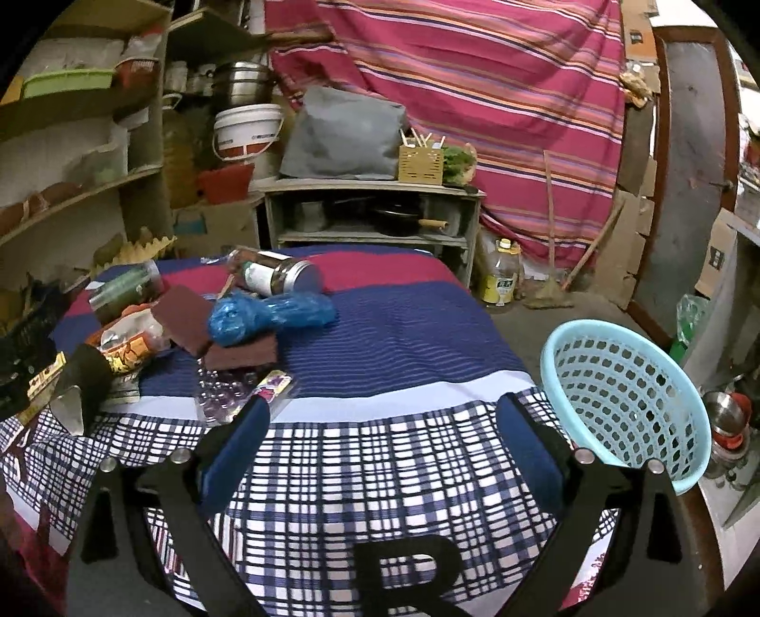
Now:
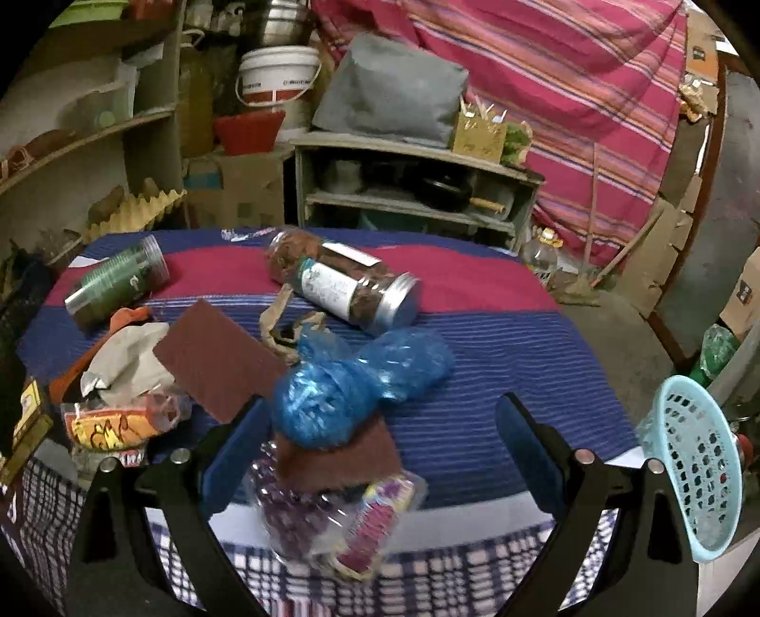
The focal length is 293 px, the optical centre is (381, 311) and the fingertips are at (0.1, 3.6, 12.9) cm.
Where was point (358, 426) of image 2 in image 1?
[251, 333]
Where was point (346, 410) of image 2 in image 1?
[240, 318]
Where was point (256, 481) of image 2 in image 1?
[199, 378]
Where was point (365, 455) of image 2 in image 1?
[254, 351]
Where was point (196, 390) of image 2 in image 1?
[173, 330]
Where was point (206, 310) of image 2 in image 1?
[182, 288]
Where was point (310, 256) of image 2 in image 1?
[250, 261]
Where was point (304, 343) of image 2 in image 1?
[230, 295]
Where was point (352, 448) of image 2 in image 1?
[247, 346]
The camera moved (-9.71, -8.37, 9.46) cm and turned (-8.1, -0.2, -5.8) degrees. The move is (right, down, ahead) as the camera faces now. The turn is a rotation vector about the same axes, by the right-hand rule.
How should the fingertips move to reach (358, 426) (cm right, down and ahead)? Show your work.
Same point in image 1: (251, 333)
Lens distortion: small
Corrected for the turn = (251, 333) rotated by (8.1, 0.2, 5.8) degrees = (252, 278)
Disparity in y = 278 - 426 = -148 px
Pixels from centre = 278 - 311 = -33 px
Depth = (focal length · move down - pixels from centre · move ahead) / disparity = (293 · (-8.37) - (-33) · 9.46) / (-148) = (-2452.41 - (-312.18)) / (-148) = -2140.23 / (-148) = 14.5 cm
Right of the camera ≈ -1.2 cm
Down from the camera ≈ 6.0 cm
From the fingertips = (right, down, depth) - fingertips = (-1.2, 6.0, 14.5) - (0.1, 3.6, 12.9) = (-1.3, 2.4, 1.6) cm
Is that point where the fingertips would close? no
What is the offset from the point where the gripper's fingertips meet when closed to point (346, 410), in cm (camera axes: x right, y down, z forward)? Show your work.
Same point in image 1: (240, 318)
Lens distortion: small
Corrected for the turn = (240, 318) rotated by (8.1, 0.2, 5.8) degrees = (242, 262)
Disparity in y = 262 - 410 = -148 px
Pixels from centre = 262 - 311 = -49 px
Depth = (focal length · move down - pixels from centre · move ahead) / disparity = (293 · (-8.37) - (-49) · 9.46) / (-148) = (-2452.41 - (-463.54)) / (-148) = -1988.87 / (-148) = 13.4 cm
Right of the camera ≈ -1.7 cm
Down from the camera ≈ 4.7 cm
From the fingertips = (right, down, depth) - fingertips = (-1.7, 4.7, 13.4) - (0.1, 3.6, 12.9) = (-1.8, 1.1, 0.5) cm
Is that point where the fingertips would close? maybe
